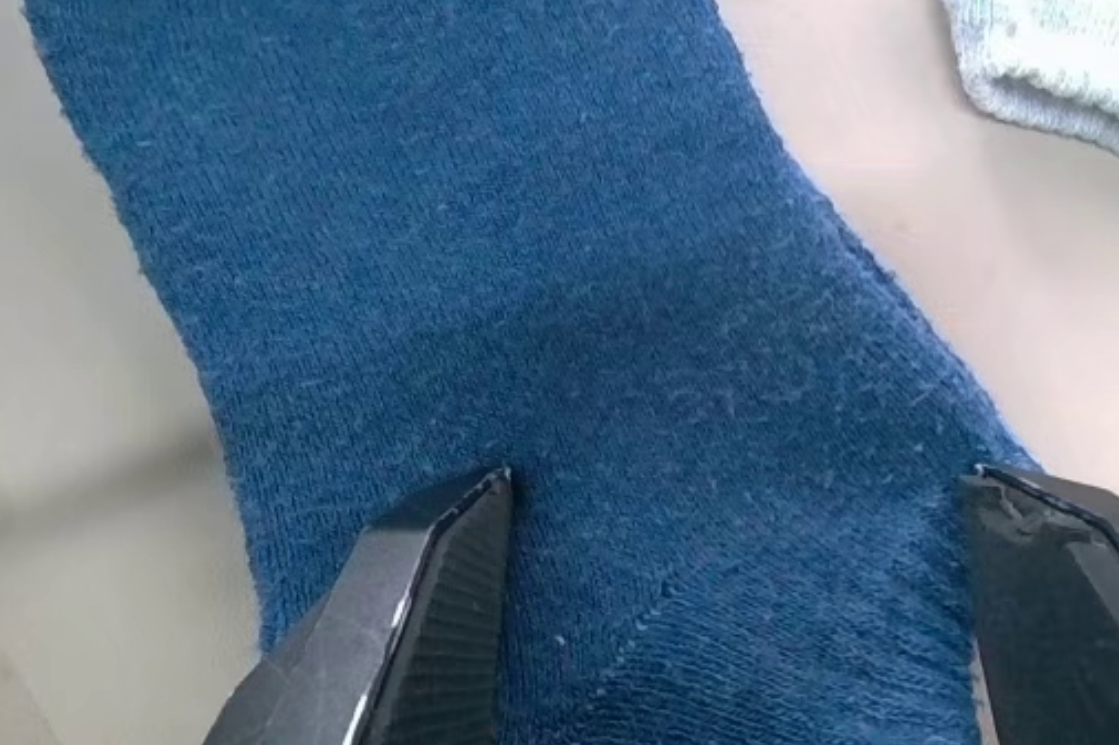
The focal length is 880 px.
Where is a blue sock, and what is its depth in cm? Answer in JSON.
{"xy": [463, 202], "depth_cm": 10.7}
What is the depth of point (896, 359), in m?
0.104
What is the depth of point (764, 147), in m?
0.112
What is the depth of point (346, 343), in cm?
10.0
